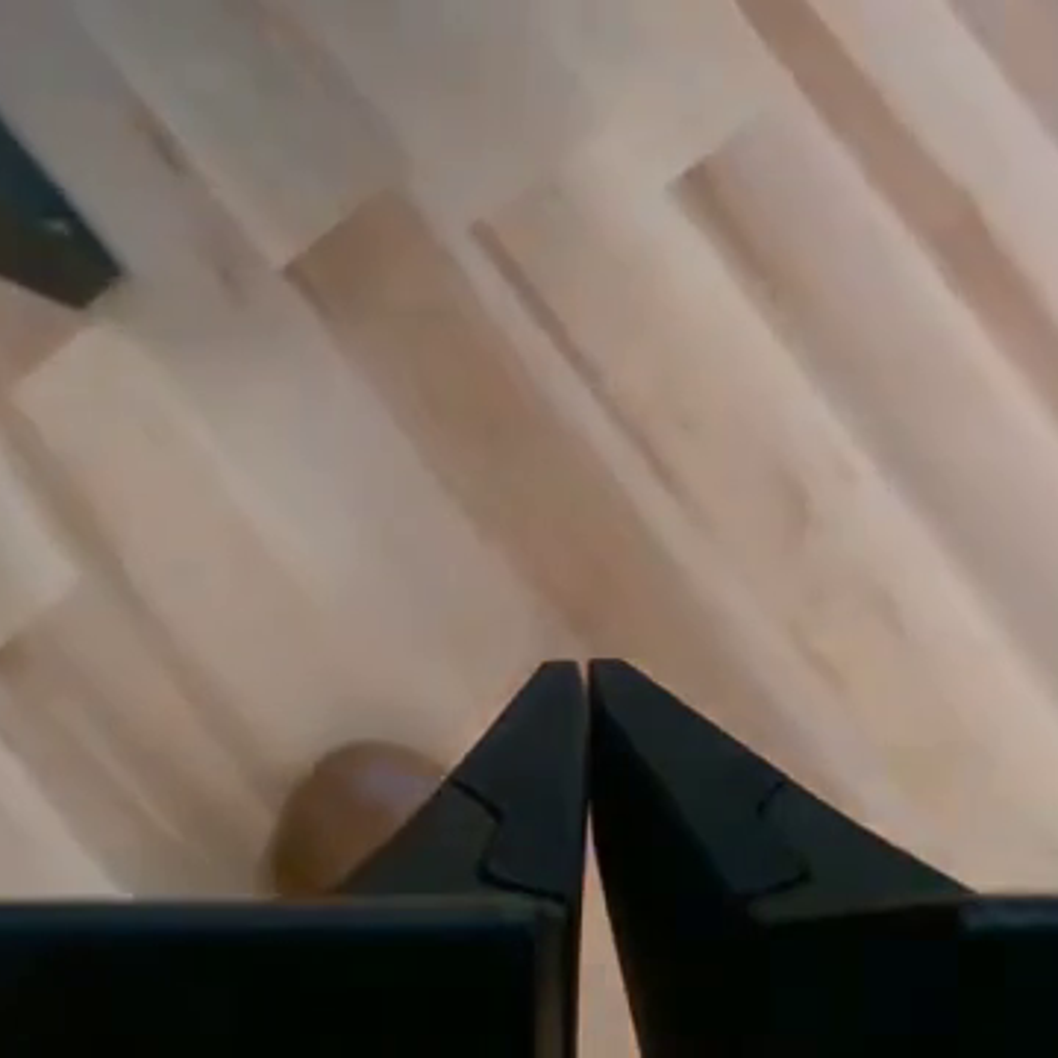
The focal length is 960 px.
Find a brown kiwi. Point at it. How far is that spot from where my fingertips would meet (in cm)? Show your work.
Where the fingertips would meet: at (599, 695), depth ~ 10.9 cm
Brown kiwi: at (357, 815), depth ~ 22.4 cm
Forward = object depth - fingertip depth = 22.4 - 10.9 = 11.5 cm
Right of the fingertips ~ -4.5 cm
Down from the fingertips ~ 4.8 cm
Straight-line distance = sqrt(forward**2 + right**2 + down**2) = sqrt(11.5**2 + (-4.5)**2 + 4.8**2) = 13.2 cm
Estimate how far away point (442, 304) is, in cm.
24.4
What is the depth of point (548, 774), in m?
0.07
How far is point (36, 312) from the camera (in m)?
0.24
